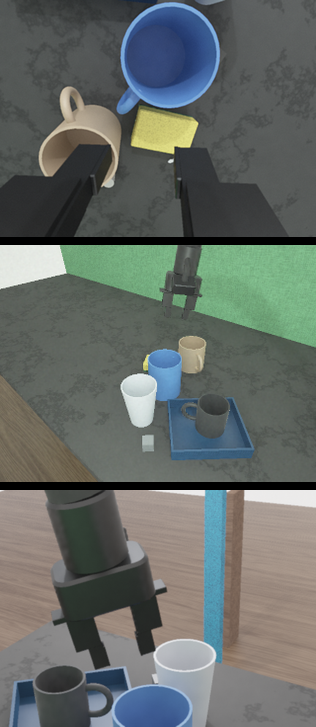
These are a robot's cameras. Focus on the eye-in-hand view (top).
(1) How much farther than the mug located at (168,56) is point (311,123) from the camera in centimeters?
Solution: 7.5 centimeters
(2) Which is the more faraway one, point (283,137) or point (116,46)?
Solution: point (283,137)
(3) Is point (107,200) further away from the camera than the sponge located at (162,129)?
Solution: yes
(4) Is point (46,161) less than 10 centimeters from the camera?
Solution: no
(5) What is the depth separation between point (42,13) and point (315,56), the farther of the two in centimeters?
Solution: 6.9 centimeters
